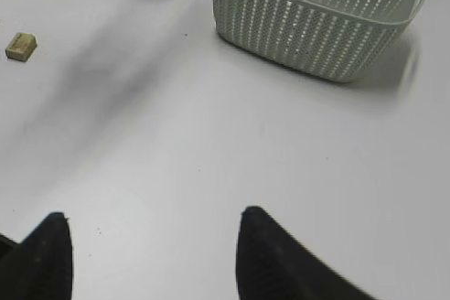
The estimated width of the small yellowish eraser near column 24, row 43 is 2.5 centimeters.
